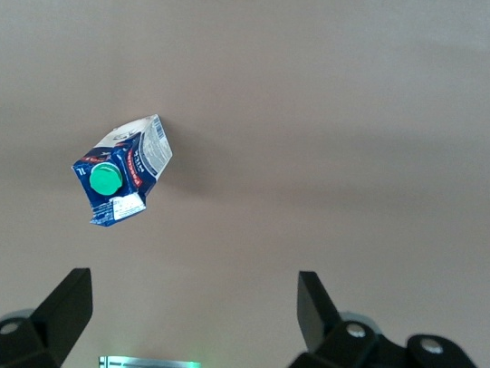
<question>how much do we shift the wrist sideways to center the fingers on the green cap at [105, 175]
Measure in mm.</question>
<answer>About 105 mm left.</answer>
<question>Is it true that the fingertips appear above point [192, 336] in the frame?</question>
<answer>Yes.</answer>
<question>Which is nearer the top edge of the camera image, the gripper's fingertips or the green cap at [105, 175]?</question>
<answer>The green cap at [105, 175] is closer to the top edge than the gripper's fingertips.</answer>
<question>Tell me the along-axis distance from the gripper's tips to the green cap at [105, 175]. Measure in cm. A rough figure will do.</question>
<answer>That'd be 20 cm.</answer>
